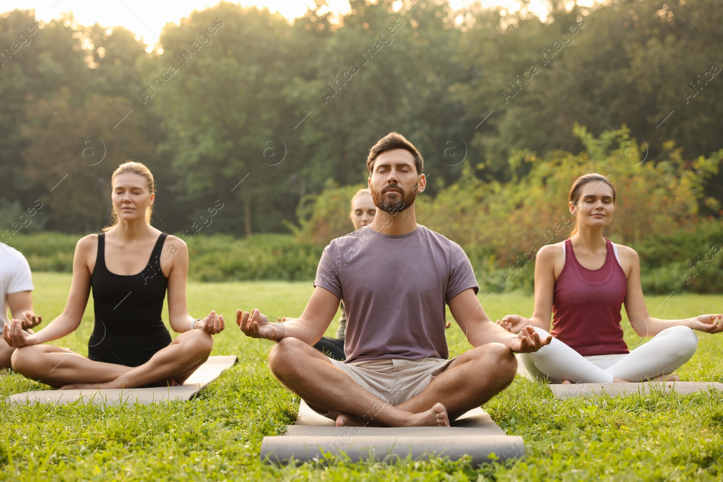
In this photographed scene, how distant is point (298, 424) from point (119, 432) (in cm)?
97

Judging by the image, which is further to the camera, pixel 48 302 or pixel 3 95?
pixel 3 95

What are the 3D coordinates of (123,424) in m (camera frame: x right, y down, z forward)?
(-1.31, 1.01, 3.34)

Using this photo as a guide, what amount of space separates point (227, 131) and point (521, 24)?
1638cm

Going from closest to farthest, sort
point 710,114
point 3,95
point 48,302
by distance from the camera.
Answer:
point 48,302 < point 710,114 < point 3,95

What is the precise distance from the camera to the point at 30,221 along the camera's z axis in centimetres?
3375

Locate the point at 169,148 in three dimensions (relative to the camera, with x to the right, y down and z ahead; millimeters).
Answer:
(-11255, -5409, 35594)

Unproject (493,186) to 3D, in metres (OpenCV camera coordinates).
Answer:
(4.32, -1.78, 19.89)

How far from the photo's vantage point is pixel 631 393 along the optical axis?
158 inches

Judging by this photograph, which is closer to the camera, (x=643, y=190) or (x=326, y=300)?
(x=326, y=300)

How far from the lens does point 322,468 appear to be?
2748mm

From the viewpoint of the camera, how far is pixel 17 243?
26594 mm

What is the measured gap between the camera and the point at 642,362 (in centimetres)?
452

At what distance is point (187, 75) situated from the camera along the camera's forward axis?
33.4m

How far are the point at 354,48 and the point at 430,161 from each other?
6966mm

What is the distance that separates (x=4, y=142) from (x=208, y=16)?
14406mm

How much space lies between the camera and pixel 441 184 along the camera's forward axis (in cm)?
2211

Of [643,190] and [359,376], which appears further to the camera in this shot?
[643,190]

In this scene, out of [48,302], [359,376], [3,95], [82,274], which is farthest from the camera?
[3,95]

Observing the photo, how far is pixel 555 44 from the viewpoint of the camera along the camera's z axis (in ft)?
86.7

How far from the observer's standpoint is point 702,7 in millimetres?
20797

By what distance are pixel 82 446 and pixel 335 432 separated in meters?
1.29

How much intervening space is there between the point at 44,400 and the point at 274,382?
1546mm
